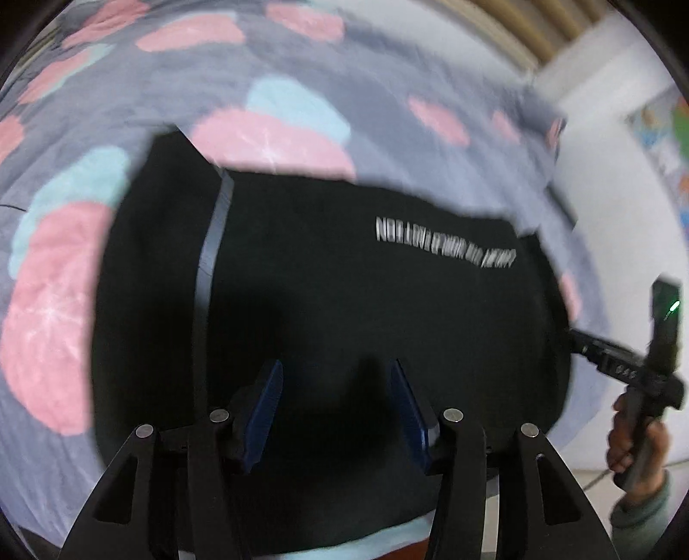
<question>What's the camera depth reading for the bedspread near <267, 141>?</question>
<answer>Approximately 25.8 centimeters.</answer>
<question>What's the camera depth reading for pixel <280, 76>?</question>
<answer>Approximately 29.0 centimeters.</answer>
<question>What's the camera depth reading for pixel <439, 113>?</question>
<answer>Approximately 41.2 centimeters.</answer>
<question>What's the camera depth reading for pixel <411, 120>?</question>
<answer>Approximately 36.5 centimeters.</answer>
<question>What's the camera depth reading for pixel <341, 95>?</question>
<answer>Approximately 32.2 centimeters.</answer>
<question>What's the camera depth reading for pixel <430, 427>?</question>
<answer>Approximately 7.0 centimeters.</answer>
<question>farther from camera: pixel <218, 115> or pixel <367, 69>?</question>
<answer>Pixel <367, 69>.</answer>
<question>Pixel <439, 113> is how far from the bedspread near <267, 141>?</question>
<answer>Approximately 37.0 centimeters.</answer>
